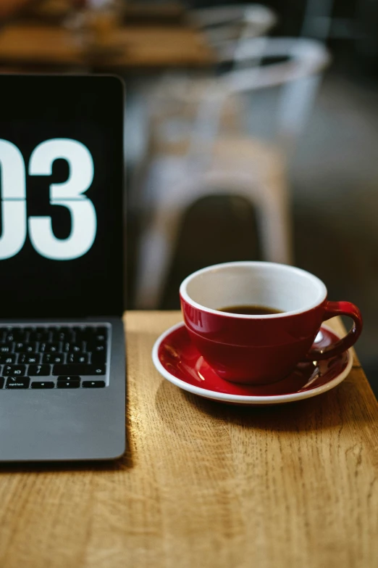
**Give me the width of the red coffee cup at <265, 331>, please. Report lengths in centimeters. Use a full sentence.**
The width across the red coffee cup at <265, 331> works out to 9.2 cm.

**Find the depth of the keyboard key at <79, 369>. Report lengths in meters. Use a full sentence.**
The keyboard key at <79, 369> sits 0.743 m from the camera.

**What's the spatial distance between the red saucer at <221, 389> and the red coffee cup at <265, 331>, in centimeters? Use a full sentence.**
The distance from the red saucer at <221, 389> to the red coffee cup at <265, 331> is 6.6 cm.

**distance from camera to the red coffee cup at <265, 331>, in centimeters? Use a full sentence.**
Along the camera's viewing axis, the red coffee cup at <265, 331> is 68.5 cm out.

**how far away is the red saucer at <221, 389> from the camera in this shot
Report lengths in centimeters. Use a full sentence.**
The red saucer at <221, 389> lies at roughly 71.9 cm from the camera.

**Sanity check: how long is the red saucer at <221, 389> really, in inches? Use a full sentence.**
In the real world, the longest dimension of the red saucer at <221, 389> is about 5.9 in.

